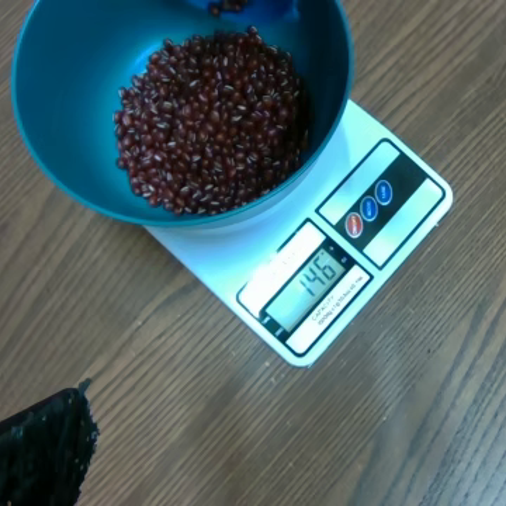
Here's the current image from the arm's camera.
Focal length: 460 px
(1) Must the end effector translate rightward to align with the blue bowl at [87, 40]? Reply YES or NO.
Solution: NO
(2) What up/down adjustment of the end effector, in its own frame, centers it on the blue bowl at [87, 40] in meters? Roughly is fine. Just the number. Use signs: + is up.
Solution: 0.07
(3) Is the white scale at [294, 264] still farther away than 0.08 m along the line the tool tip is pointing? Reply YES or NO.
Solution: YES
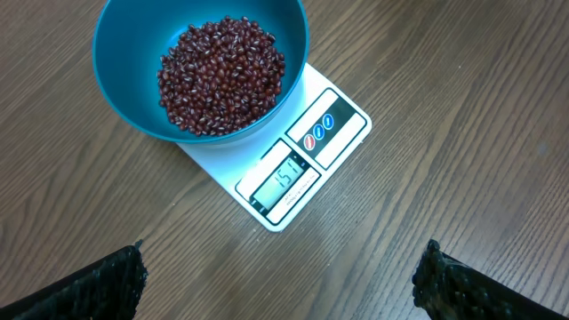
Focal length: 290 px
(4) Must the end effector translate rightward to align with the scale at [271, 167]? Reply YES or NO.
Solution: NO
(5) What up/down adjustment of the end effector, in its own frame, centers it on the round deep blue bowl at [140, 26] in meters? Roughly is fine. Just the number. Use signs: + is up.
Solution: 0.07
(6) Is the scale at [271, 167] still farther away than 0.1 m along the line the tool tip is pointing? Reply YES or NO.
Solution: YES
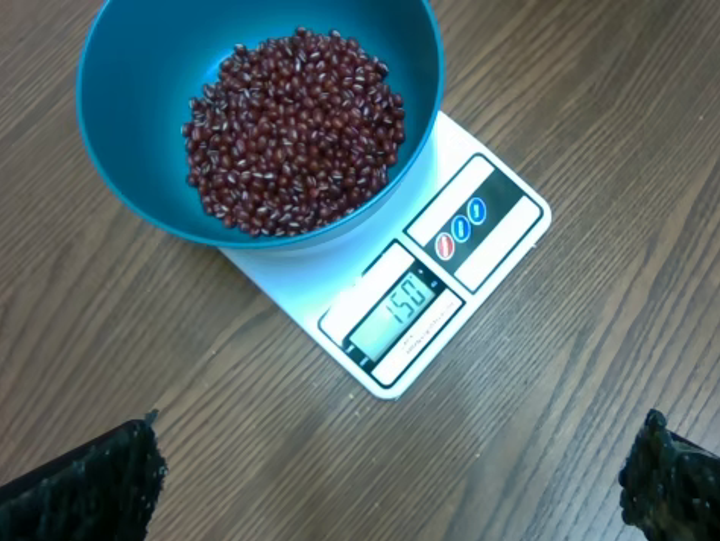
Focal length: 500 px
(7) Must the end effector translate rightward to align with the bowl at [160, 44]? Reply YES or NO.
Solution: NO
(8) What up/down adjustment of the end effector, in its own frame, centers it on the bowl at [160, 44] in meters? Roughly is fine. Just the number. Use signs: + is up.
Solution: 0.07
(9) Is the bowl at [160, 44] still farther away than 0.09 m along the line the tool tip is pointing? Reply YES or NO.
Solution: YES
